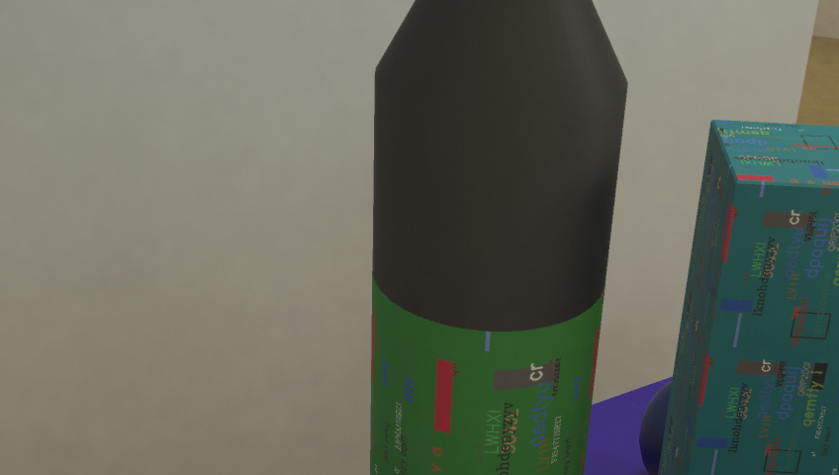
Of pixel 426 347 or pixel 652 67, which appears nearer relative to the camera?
pixel 426 347

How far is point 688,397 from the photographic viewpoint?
0.448 meters

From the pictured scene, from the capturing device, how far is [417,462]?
0.448m

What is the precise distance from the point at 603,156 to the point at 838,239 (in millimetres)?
81

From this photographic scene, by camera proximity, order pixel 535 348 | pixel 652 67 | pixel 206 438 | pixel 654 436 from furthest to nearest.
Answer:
1. pixel 652 67
2. pixel 206 438
3. pixel 654 436
4. pixel 535 348

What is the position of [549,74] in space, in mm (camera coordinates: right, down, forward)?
(41, -52, 379)

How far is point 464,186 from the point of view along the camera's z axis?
38.9cm

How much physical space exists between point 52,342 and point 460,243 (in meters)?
0.416

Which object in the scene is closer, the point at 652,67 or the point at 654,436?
the point at 654,436

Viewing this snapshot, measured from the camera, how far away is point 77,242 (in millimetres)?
714

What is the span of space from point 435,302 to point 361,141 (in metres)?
0.389

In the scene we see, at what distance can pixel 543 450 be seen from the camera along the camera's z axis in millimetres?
443

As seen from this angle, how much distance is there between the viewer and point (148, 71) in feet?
2.273

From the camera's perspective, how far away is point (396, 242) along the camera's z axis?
0.416 meters

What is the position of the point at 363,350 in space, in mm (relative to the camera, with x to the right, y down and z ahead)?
(-41, 82, 867)

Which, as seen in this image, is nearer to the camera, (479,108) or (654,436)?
(479,108)

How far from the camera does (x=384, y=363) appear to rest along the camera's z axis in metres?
0.445

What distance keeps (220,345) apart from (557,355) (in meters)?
0.418

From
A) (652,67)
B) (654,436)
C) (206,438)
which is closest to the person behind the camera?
(654,436)

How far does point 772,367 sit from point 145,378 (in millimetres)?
475

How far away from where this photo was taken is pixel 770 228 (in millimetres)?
392

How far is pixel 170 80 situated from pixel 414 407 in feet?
1.111

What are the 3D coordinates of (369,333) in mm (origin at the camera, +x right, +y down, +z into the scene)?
(-36, 70, 864)
